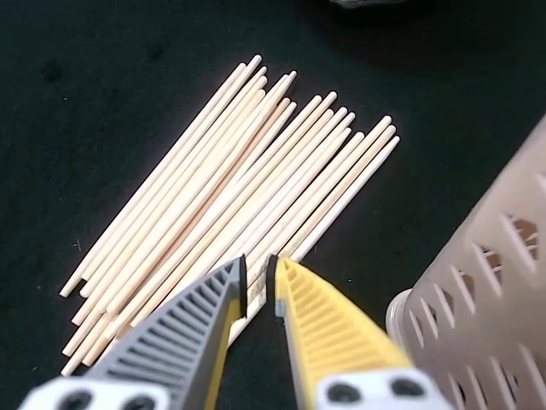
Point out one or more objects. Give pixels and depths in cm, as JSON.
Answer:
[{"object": "chopsticks", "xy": [229, 189], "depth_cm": 23.1}]

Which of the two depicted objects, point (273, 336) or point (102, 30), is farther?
point (102, 30)

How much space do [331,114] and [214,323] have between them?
0.192m

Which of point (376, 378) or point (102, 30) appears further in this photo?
point (102, 30)

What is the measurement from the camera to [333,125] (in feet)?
0.840

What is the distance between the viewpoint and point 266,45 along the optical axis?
1.005ft

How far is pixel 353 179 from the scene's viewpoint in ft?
0.770

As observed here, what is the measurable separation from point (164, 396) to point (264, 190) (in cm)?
16.4

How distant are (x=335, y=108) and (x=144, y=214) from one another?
145mm

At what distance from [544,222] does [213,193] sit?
0.172 meters

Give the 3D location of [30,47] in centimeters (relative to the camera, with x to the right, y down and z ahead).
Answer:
(-19.7, -12.8, 31.3)

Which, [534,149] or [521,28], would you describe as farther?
[521,28]

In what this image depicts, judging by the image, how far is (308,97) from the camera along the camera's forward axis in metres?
0.275

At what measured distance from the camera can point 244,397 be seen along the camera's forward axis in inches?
6.90

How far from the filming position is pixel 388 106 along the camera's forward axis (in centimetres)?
26.8

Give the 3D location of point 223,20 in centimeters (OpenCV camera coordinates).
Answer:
(-4.1, -15.6, 32.6)

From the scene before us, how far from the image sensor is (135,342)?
0.094m

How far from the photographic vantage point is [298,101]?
27.2cm
